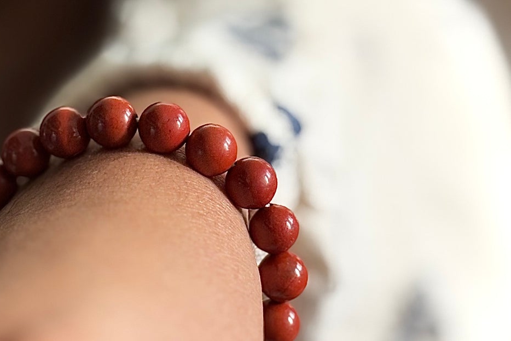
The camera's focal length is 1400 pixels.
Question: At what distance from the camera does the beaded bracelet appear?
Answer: about 21.9 centimeters

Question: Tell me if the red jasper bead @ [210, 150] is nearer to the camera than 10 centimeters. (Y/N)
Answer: N

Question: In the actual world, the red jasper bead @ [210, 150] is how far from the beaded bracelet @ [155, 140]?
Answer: about 0.9 centimeters

